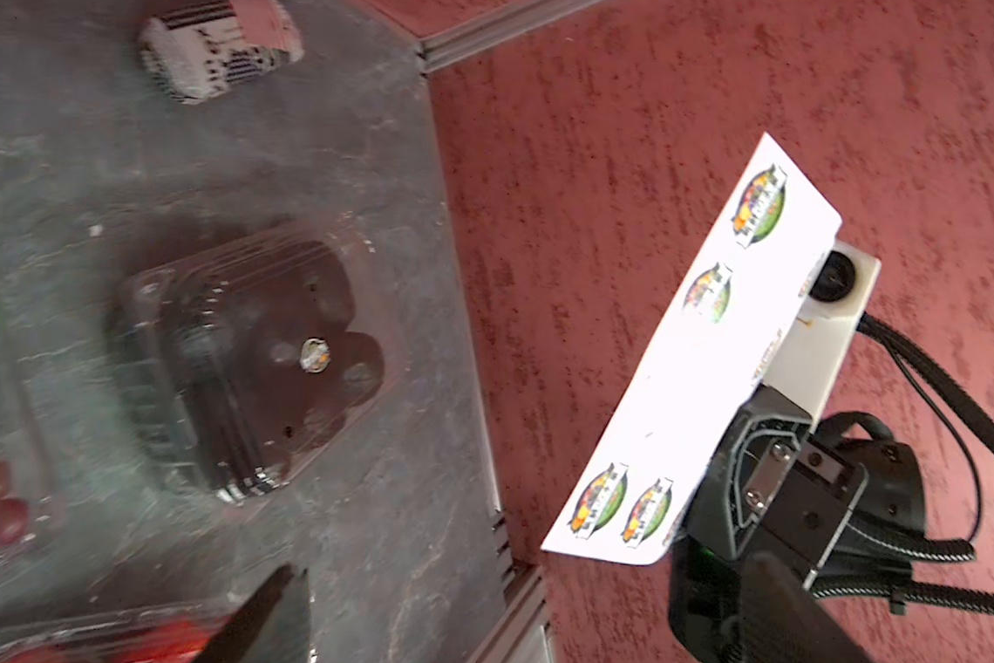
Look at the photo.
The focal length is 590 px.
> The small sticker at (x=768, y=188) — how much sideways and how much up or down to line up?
right by 6.6 cm, up by 3.0 cm
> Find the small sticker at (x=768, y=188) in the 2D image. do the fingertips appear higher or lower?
lower
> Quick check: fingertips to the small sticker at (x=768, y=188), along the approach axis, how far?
8.9 cm
